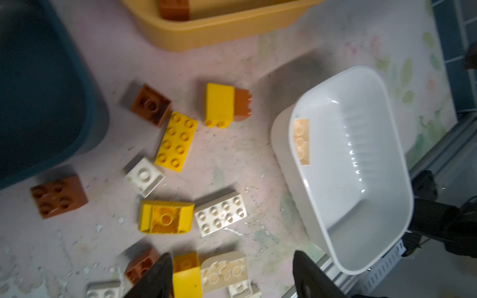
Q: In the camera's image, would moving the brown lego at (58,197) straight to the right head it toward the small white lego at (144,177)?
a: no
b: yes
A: b
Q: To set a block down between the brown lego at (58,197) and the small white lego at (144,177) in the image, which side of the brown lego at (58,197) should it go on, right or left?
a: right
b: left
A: a
